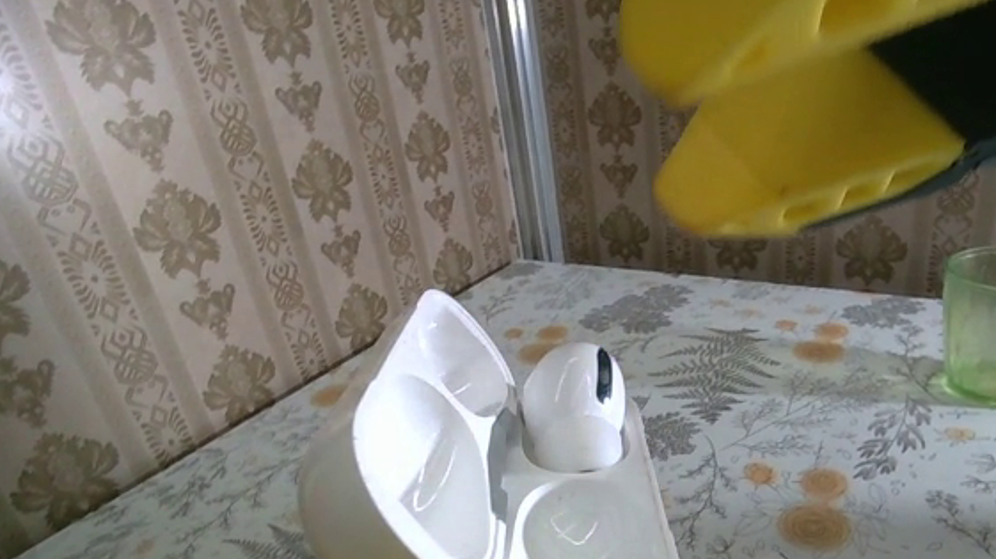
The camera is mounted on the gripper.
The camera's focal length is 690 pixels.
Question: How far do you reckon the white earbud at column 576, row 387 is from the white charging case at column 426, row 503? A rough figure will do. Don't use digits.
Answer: three centimetres

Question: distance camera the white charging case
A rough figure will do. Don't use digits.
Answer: seven centimetres

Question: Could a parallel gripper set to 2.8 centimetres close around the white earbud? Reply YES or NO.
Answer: YES

